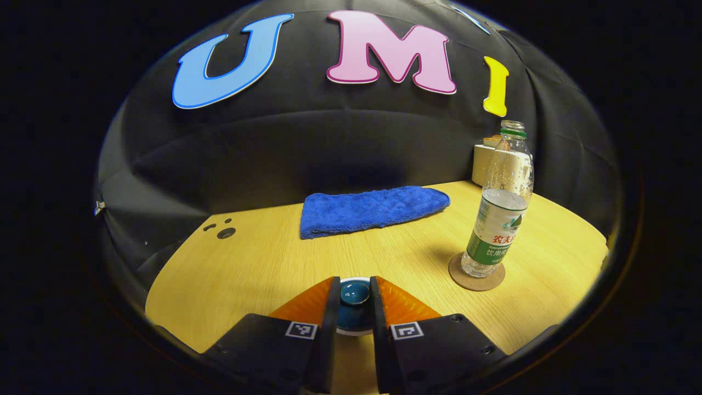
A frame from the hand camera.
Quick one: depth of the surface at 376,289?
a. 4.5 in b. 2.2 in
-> a
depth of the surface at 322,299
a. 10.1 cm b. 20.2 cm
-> a
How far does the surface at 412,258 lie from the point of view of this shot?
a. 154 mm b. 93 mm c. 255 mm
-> c
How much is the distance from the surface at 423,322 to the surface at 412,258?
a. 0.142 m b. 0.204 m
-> b
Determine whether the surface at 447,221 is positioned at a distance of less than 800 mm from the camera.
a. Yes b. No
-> a
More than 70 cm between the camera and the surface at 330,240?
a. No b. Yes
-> a
